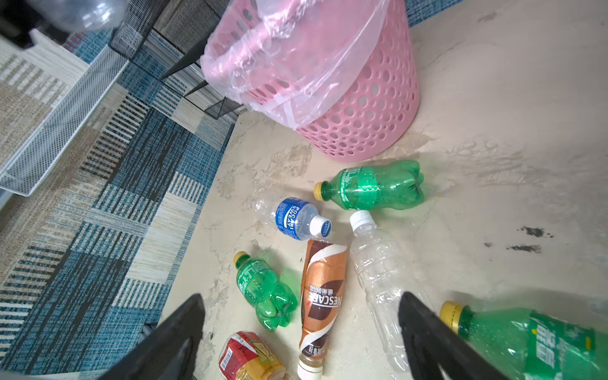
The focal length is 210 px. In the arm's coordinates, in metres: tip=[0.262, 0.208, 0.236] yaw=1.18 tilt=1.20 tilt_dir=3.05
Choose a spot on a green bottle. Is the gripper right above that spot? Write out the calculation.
Green bottle: at (533, 342)
Going straight down, the gripper lands at: (418, 334)
Error right in the image ≈ 0.087 m
Error up in the image ≈ -0.011 m
Image right, in the arm's axes = (cos(yaw), sin(yaw)) = (cos(1.18), sin(1.18)) = (0.381, 0.925)
Image up, in the arm's axes = (-sin(yaw), cos(yaw)) = (-0.925, 0.381)
Move = error right * image right + error up * image up = 0.087 * (0.381, 0.925) + (-0.011) * (-0.925, 0.381) = (0.043, 0.076) m
Target = tip + move = (0.262, 0.208) + (0.043, 0.076) = (0.305, 0.284) m
Distance to move = sqrt(0.043^2 + 0.076^2) = 0.087 m
Lined up (within 0.02 m)? 0.087 >= 0.02, so no
